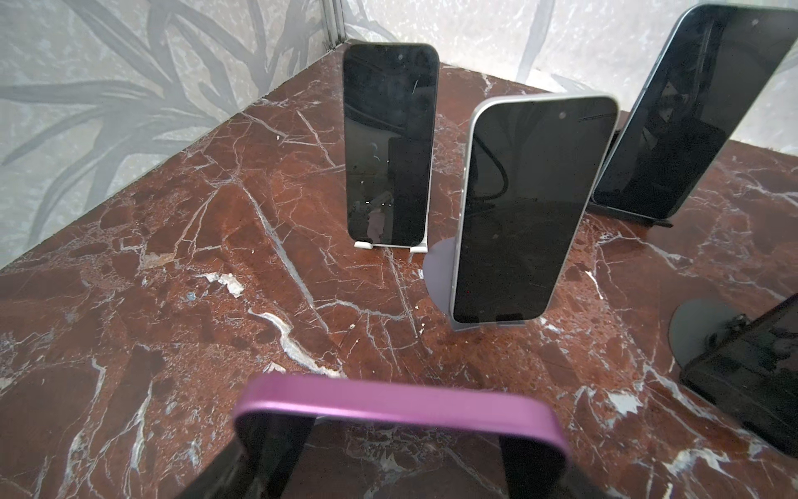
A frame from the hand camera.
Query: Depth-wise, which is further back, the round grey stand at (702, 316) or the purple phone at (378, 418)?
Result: The round grey stand
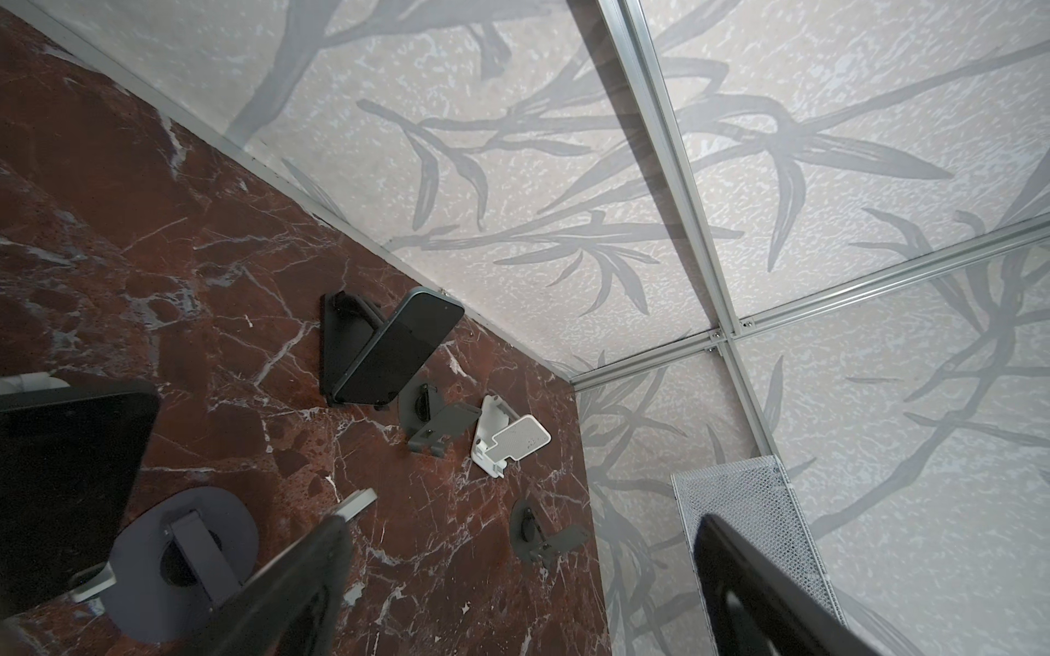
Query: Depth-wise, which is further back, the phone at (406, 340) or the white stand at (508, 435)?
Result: The white stand
